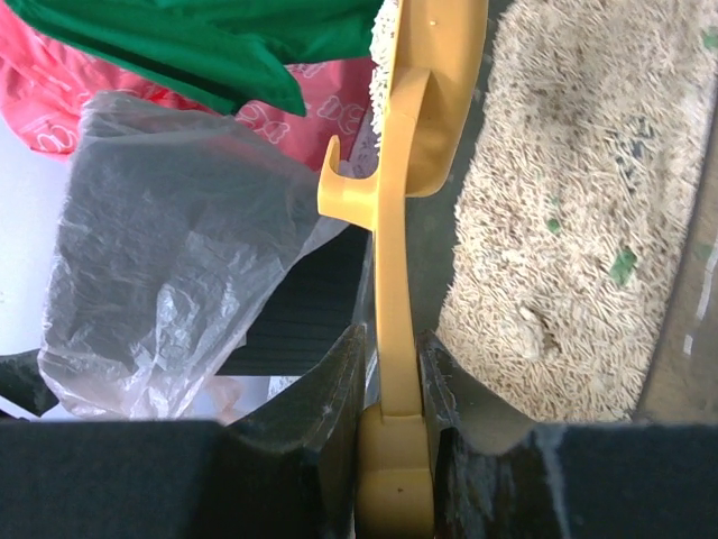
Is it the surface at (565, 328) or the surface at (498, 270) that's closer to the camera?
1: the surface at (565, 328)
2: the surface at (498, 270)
1
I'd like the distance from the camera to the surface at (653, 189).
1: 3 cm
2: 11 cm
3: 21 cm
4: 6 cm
3
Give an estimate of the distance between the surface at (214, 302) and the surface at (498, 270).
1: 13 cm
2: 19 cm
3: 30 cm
2
